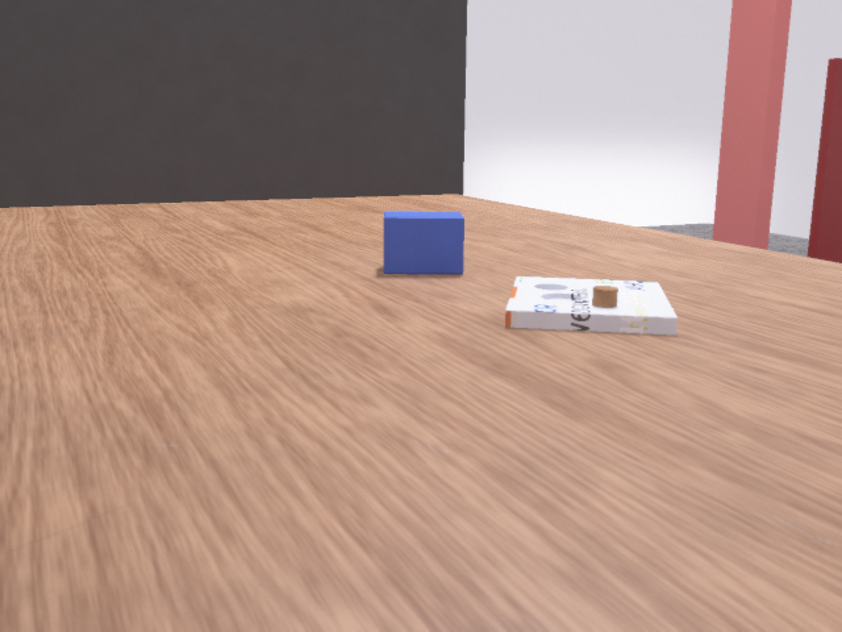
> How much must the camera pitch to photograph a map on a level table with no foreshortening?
77°
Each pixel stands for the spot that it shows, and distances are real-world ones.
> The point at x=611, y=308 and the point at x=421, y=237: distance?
7.4in
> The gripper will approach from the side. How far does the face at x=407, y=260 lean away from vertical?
0°
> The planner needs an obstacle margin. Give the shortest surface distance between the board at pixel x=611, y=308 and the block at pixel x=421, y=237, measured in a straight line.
2.6in
